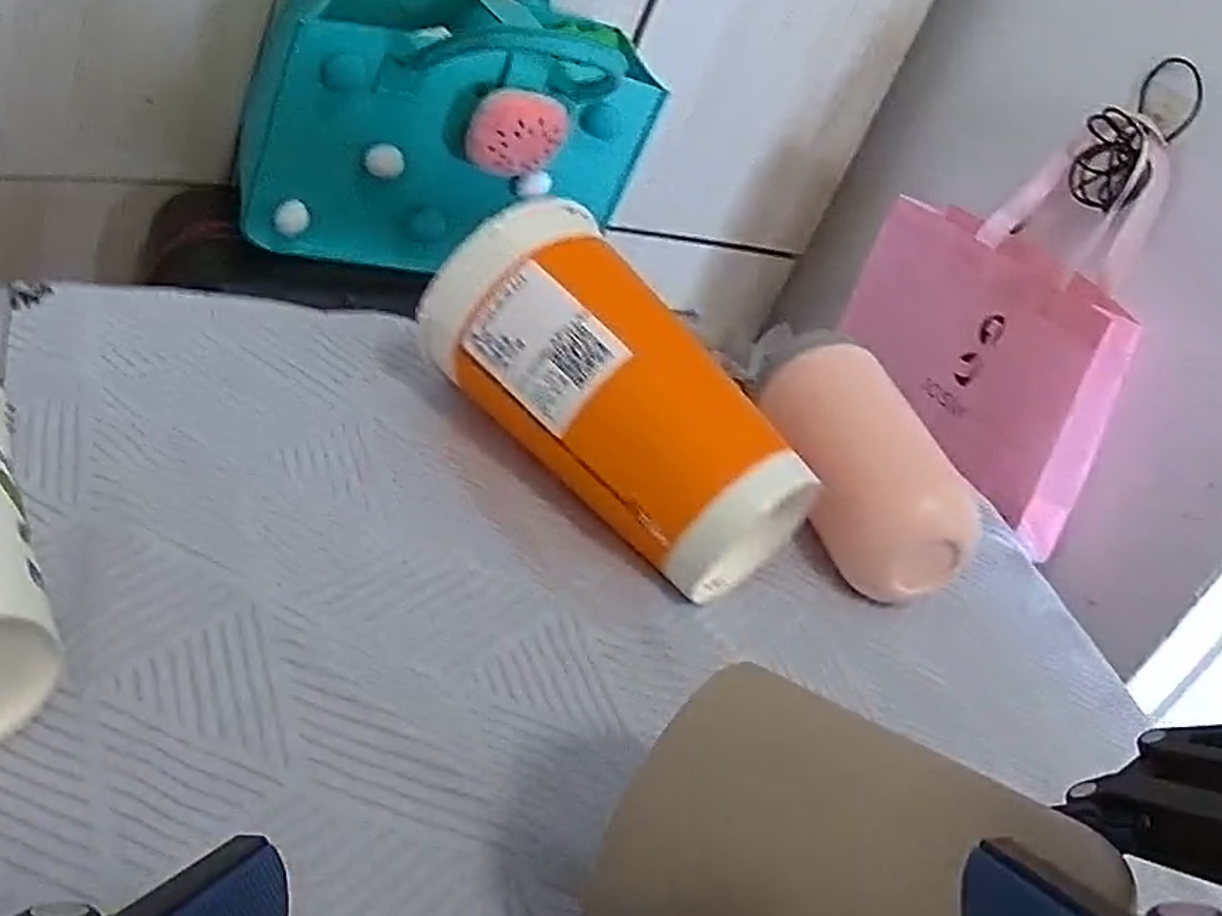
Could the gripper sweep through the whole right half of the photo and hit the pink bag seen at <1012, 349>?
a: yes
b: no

a

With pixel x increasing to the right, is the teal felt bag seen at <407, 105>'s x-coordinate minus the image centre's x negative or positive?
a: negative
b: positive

a

